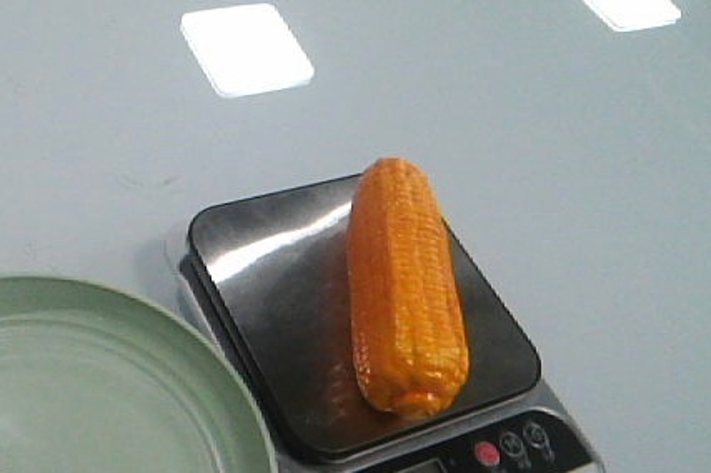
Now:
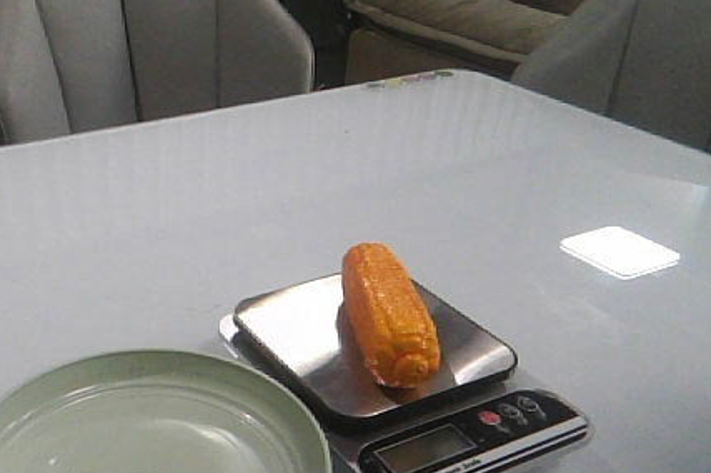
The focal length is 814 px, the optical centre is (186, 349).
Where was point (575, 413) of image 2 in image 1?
[589, 458]
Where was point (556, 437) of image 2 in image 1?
out of view
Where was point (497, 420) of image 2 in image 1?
[494, 459]
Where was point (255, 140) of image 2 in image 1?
out of view
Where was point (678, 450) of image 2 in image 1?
out of view
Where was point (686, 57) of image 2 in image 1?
out of view
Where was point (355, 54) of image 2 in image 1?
out of view
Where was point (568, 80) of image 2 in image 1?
out of view
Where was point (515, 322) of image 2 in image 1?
[538, 266]
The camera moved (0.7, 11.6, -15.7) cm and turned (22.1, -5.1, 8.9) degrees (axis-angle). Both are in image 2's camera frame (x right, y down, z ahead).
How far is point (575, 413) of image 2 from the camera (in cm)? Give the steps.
In image 1: (589, 458)
Lens distortion: small
Corrected for the turn = (589, 458) rotated by (-22.1, 5.1, -8.9) degrees = (785, 742)
Disparity in y = 742 − 413 = 329 px
Pixels from centre = 742 − 349 = 393 px
Depth = (focal length × move down − pixels from centre × move ahead) / disparity = (814 × 11.6 − 393 × (-15.7)) / 329 = (9442.4 − (-6170.1)) / 329 = 15612.5 / 329 = 47.5 cm
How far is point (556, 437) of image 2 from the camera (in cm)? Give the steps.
In image 1: out of view, so can't triangulate
Depth by eye ≈ 45.8 cm
